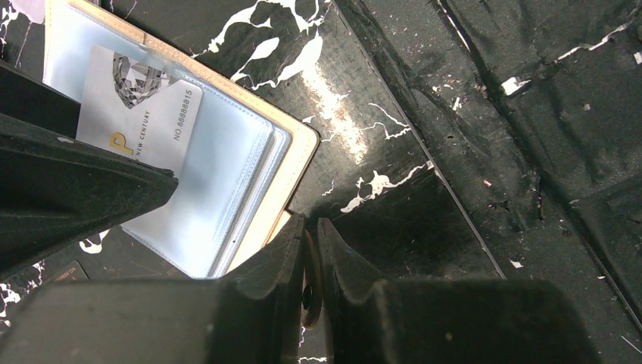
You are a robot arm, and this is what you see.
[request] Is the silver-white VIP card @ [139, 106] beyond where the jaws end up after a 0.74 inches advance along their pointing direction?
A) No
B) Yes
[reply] B
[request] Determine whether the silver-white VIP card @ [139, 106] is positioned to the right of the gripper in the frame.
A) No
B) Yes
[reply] A
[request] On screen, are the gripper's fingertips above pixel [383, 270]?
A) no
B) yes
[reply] B
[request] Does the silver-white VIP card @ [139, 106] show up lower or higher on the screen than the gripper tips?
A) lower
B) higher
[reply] B
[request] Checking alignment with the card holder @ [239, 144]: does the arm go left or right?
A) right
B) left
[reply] B
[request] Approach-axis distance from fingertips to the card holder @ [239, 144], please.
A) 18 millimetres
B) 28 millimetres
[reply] B
